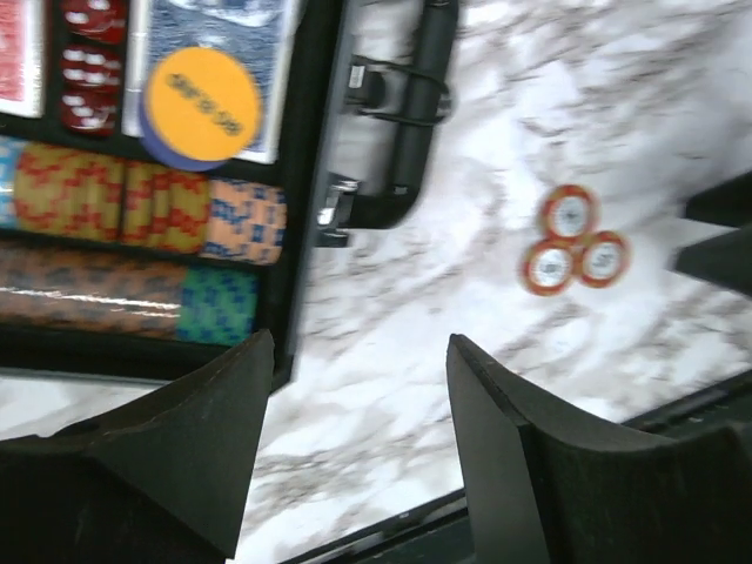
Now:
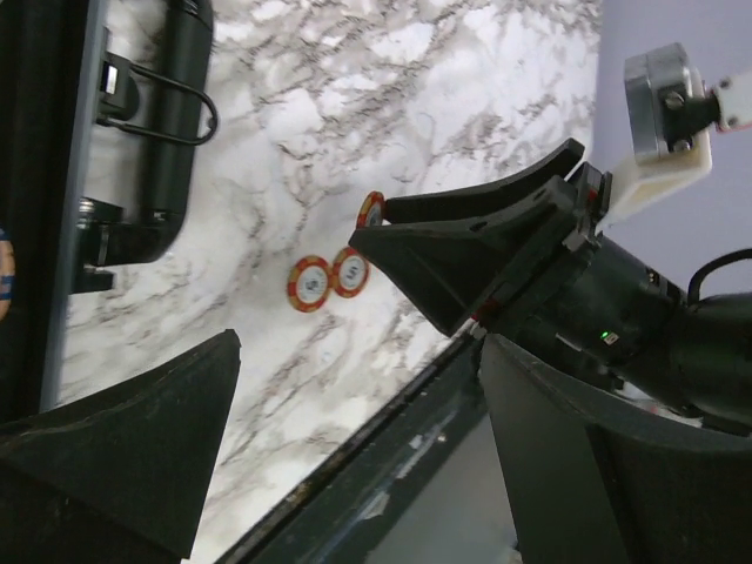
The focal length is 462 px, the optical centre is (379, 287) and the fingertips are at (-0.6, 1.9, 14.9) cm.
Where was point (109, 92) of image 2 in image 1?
[353, 86]
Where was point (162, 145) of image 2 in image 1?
[406, 128]
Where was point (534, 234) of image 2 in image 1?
out of view
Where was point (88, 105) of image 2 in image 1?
[334, 98]
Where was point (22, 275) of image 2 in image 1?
[289, 230]
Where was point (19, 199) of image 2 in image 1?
[290, 174]
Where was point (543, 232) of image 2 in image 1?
out of view
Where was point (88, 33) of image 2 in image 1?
[338, 41]
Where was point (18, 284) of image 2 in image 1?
[286, 236]
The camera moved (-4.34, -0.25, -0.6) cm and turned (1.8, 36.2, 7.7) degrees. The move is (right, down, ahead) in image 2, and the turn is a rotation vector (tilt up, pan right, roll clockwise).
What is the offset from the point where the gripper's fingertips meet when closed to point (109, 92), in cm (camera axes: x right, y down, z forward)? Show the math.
Match in image 1: (353, 86)
Lens distortion: small
Corrected for the turn = (353, 86) rotated by (-1.8, -36.2, -7.7) degrees = (-36, 74)
Shift in x = -36 − 109 = -145 px
Pixels from centre = -36 − 379 = -415 px
Depth = (focal length × move right − pixels from centre × move ahead) ÷ shift = (462 × (-4.34) − (-415) × (-0.6)) ÷ (-145) = (-2005.08 − 249) ÷ (-145) = -2254.08 ÷ (-145) = 15.5 cm
Right of the camera = (x − centre x) × depth ÷ focal length = (109 − 379) × 15.5 ÷ 462 = -9.1 cm
Down from the camera = (y − centre y) × depth ÷ focal length = (92 − 287) × 15.5 ÷ 462 = -6.5 cm
From the fingertips = (right, down, depth) − fingertips = (-9.1, -6.5, 15.5) − (-0.6, 1.9, 14.9) = (-8.5, -8.4, 0.6) cm
Between the fingers? no
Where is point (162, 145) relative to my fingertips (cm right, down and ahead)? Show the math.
Match in image 1: (406, 128)
Lens distortion: small
Corrected for the turn = (406, 128) rotated by (-1.8, -36.2, -7.7) degrees = (55, 134)
Shift in x = 55 − 162 = -107 px
Pixels from centre = 55 − 379 = -324 px
Depth = (focal length × move right − pixels from centre × move ahead) ÷ shift = (462 × (-4.34) − (-324) × (-0.6)) ÷ (-107) = (-2005.08 − 194.4) ÷ (-107) = -2199.48 ÷ (-107) = 20.6 cm
Right of the camera = (x − centre x) × depth ÷ focal length = (162 − 379) × 20.6 ÷ 462 = -9.7 cm
Down from the camera = (y − centre y) × depth ÷ focal length = (145 − 287) × 20.6 ÷ 462 = -6.3 cm
From the fingertips = (right, down, depth) − fingertips = (-9.7, -6.3, 20.6) − (-0.6, 1.9, 14.9) = (-9.1, -8.2, 5.7) cm
Between the fingers? no
